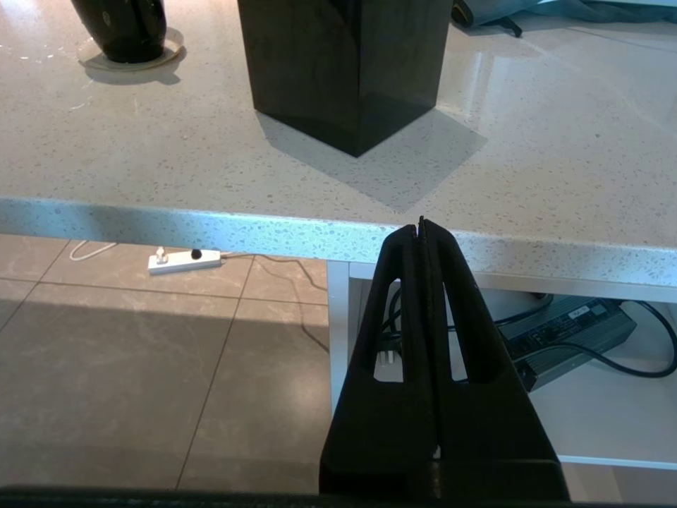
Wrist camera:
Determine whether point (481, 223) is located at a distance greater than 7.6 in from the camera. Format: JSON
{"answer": true}

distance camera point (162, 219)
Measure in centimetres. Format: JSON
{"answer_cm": 34.8}

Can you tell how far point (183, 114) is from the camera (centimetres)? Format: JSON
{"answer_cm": 44.6}

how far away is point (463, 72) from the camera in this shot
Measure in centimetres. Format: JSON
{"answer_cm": 52.6}

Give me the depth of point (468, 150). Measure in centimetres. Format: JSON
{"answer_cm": 40.6}

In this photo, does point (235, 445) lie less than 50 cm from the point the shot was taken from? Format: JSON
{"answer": false}

